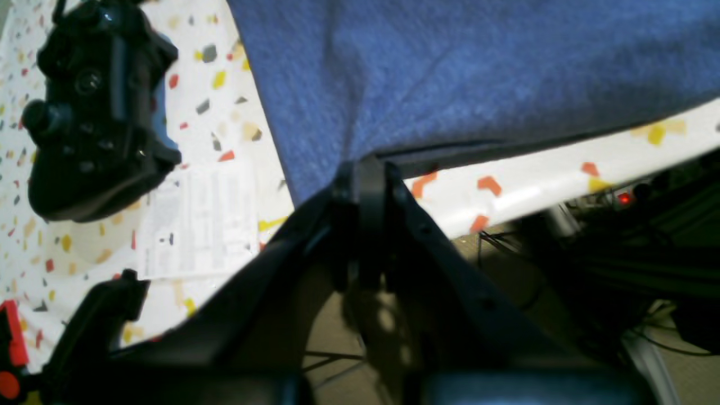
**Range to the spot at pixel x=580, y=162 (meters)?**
Roughly 0.139 m.

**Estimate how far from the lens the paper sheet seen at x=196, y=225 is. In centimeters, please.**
I'd estimate 19.6 cm.

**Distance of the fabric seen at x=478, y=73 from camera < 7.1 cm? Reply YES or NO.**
NO

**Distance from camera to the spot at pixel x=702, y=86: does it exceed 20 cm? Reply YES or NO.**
NO

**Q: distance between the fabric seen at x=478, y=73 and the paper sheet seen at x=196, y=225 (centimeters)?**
It's about 18.6 cm.

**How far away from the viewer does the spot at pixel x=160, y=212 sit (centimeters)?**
The camera is 20.7 cm from the spot at pixel x=160, y=212.

